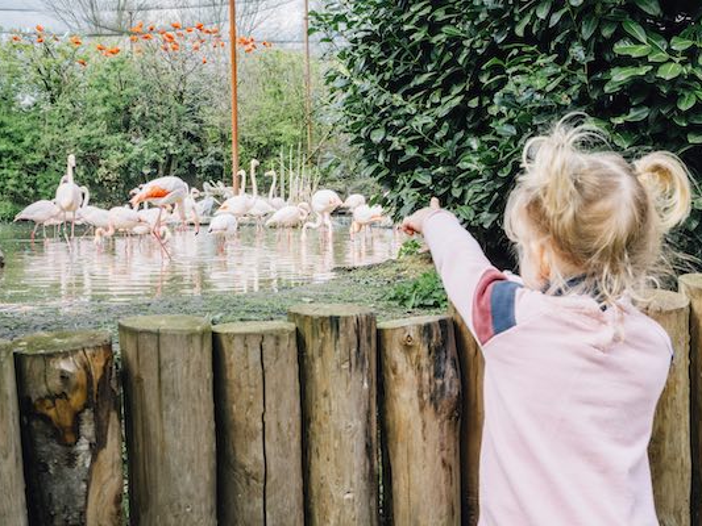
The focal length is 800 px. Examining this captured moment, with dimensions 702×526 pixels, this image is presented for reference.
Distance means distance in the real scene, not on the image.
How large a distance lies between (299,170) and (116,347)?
610 inches

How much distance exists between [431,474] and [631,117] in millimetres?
1692

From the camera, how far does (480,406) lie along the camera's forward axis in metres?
2.01

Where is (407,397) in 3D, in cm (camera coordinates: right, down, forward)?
(14, 33, 197)

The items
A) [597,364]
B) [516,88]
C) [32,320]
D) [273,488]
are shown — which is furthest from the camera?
[32,320]

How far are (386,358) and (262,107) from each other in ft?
60.1

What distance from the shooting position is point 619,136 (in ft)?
10.0

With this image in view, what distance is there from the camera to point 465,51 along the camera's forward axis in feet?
12.6

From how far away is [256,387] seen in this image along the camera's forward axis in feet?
6.03

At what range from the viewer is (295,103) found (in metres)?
19.7

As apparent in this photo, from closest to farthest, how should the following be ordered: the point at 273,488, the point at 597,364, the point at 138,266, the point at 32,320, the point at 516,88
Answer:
the point at 597,364 < the point at 273,488 < the point at 516,88 < the point at 32,320 < the point at 138,266

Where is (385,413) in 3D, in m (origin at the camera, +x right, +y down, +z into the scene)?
(0.09, 0.38, 2.02)

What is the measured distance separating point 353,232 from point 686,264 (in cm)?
810

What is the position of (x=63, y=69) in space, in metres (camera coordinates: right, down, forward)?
(-6.38, -4.31, 17.66)

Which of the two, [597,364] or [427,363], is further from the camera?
[427,363]

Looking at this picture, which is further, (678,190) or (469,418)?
(469,418)

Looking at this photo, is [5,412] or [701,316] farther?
[701,316]

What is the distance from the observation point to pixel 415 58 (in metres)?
4.28

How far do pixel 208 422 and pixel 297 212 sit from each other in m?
10.6

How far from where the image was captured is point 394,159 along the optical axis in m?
4.71

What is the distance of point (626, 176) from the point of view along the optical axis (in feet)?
5.09

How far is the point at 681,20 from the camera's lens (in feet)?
10.5

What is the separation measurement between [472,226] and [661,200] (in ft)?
8.81
